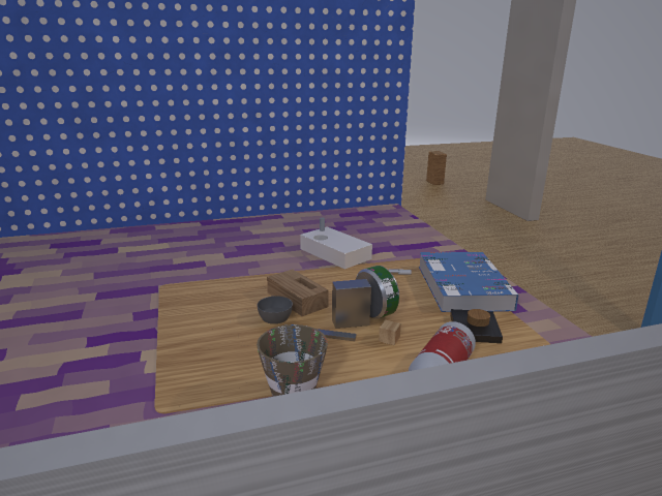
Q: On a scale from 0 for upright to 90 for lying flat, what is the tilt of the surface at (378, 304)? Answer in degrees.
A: 0°
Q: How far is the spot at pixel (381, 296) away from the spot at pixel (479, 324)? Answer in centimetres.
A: 16.2 cm
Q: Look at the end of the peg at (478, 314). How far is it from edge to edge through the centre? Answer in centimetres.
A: 3.5 cm
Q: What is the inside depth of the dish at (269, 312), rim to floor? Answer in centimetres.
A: 1.9 cm
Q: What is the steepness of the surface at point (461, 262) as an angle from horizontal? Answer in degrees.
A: 0°
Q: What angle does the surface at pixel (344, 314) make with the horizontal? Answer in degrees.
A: 90°
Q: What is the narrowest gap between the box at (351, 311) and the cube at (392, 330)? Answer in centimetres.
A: 3.3 cm
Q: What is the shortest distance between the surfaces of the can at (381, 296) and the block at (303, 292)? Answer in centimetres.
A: 4.4 cm
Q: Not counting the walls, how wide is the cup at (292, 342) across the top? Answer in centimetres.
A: 8.4 cm
